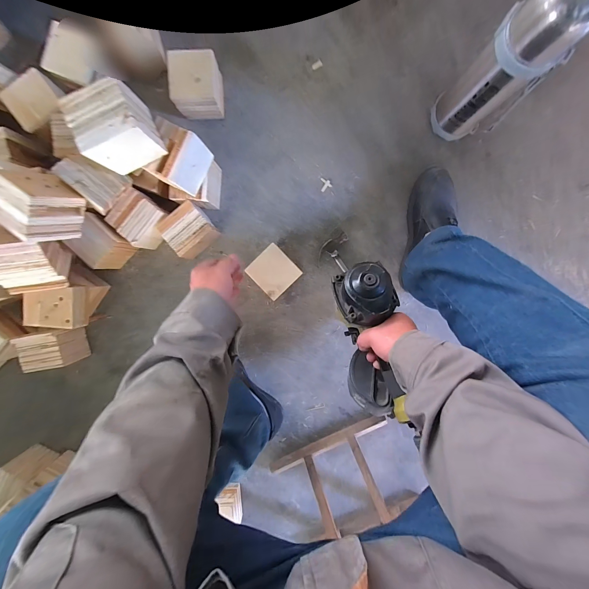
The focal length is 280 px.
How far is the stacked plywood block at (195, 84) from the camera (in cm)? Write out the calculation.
Endpoints: (195, 49), (195, 119)
True span ≈ 15.1 cm
Apparent span = 119 - 49 = 70 px
Distance = focal length × true span / apparent span = 280 × 15.1 / 70 = 60.4 cm
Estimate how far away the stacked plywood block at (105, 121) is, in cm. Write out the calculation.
Endpoints: (89, 84), (129, 174)
True span ≈ 15.5 cm
Apparent span = √((129 - 89)² + (174 - 84)²) = 98 px
Distance = focal length × true span / apparent span = 280 × 15.5 / 98 = 44.3 cm
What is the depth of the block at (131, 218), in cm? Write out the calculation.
Endpoints: (115, 202), (162, 242)
True span ≈ 13.5 cm
Apparent span = √((162 - 115)² + (242 - 202)²) = 62 px
Distance = focal length × true span / apparent span = 280 × 13.5 / 62 = 61.0 cm
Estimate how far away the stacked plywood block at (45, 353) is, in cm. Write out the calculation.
Endpoints: (17, 357), (87, 339)
True span ≈ 17.0 cm
Apparent span = √((87 - 17)² + (357 - 339)²) = 72 px
Distance = focal length × true span / apparent span = 280 × 17.0 / 72 = 66.1 cm
